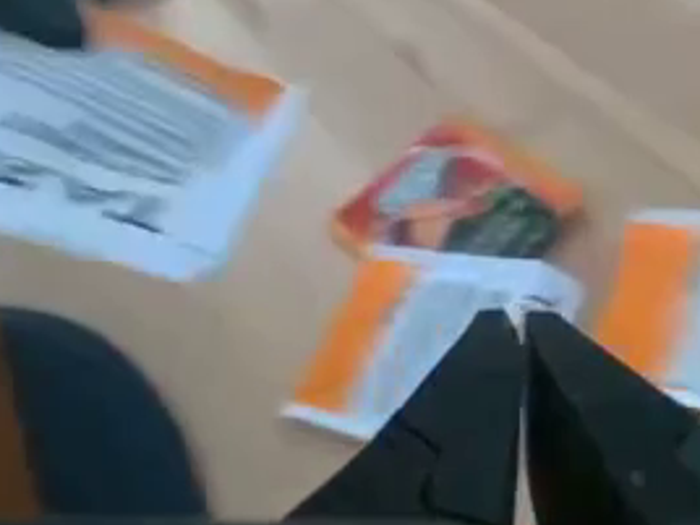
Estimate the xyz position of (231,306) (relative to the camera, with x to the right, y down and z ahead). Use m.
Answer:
(-0.042, 0.016, 0.313)

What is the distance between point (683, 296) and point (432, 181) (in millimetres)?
108

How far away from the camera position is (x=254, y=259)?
1.065 feet

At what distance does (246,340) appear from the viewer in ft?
0.978

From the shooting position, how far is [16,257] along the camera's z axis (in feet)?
1.307

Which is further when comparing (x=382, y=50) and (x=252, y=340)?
(x=382, y=50)

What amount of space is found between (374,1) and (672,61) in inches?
6.62

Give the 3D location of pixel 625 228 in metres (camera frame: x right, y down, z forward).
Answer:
(0.086, -0.011, 0.256)

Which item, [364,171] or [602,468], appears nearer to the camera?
[602,468]

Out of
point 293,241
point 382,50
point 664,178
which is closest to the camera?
point 664,178

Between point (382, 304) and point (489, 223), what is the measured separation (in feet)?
0.147

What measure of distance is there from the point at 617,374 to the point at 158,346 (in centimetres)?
25.2

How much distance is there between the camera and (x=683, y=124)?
27.6 centimetres

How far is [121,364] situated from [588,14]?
0.229 metres

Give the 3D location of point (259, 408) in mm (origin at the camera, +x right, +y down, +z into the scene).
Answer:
(-28, 46, 276)

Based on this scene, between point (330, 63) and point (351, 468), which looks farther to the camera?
point (330, 63)

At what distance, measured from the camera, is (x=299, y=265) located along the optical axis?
1.028 ft

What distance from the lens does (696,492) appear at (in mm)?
62

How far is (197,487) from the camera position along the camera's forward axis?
26.4cm

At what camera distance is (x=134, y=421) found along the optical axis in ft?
0.963

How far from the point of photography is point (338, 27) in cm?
41.5

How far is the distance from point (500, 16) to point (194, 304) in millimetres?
179

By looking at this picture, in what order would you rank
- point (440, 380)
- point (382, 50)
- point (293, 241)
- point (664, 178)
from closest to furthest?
point (440, 380), point (664, 178), point (293, 241), point (382, 50)
